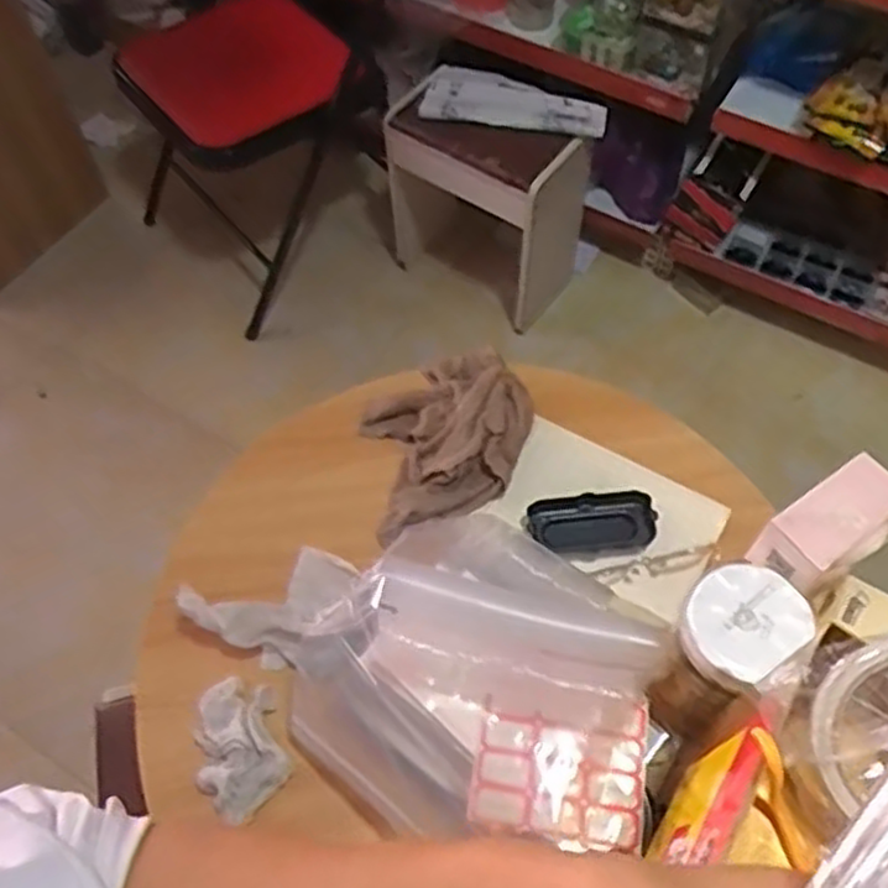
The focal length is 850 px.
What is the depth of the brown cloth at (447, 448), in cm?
79.5
